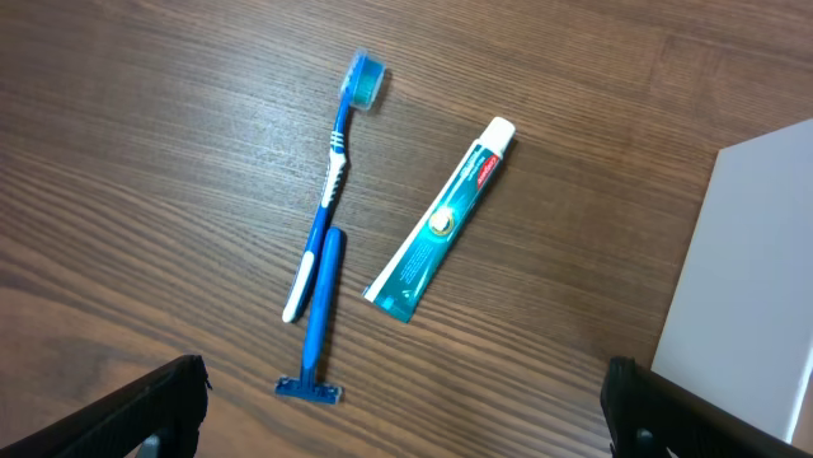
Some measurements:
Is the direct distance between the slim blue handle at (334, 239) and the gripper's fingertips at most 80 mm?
no
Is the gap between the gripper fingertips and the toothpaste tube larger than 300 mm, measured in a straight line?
no
